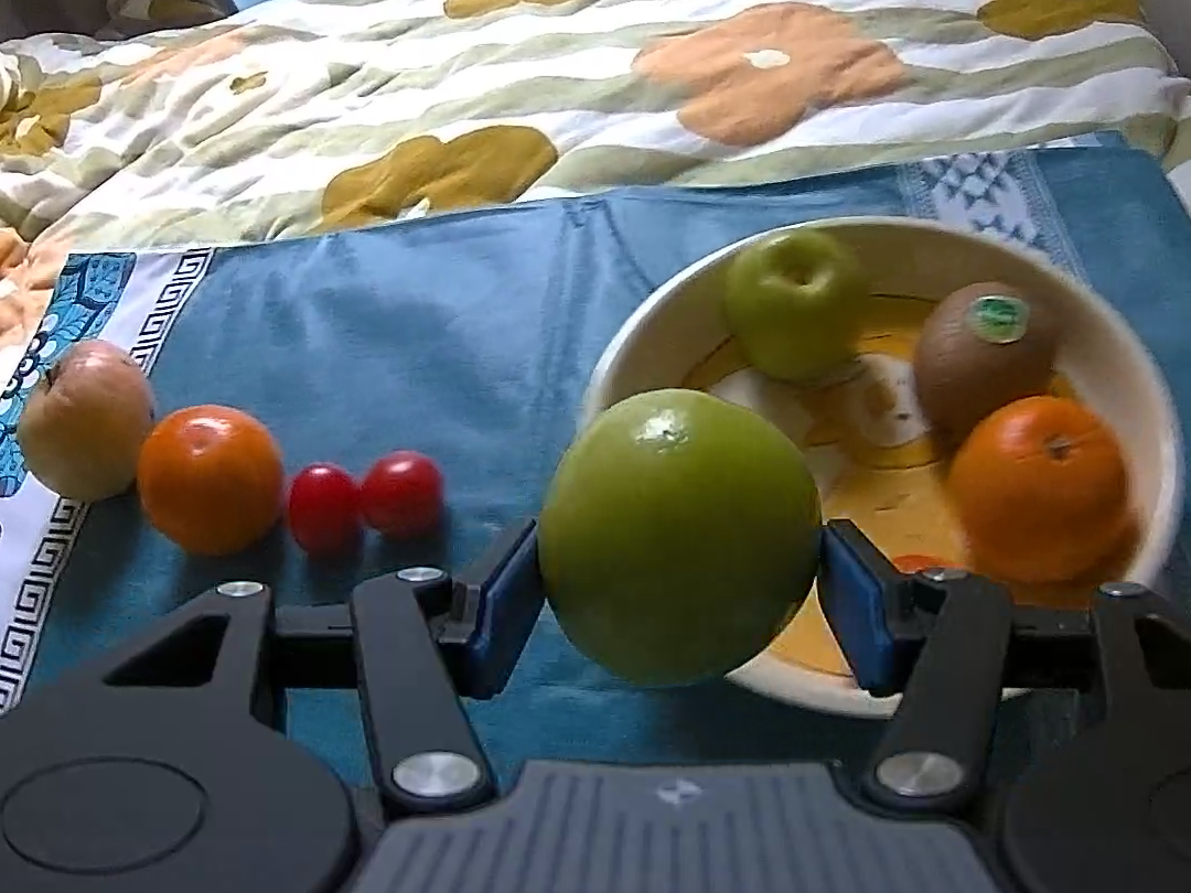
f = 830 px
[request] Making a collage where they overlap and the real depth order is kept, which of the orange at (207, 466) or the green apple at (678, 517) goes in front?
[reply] The green apple
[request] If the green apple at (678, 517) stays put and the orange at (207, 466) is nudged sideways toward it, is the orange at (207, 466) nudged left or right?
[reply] Right
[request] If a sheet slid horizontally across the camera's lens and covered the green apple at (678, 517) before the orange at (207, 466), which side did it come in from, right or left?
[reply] Right
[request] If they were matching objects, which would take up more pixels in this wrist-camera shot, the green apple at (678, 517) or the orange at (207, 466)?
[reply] The green apple
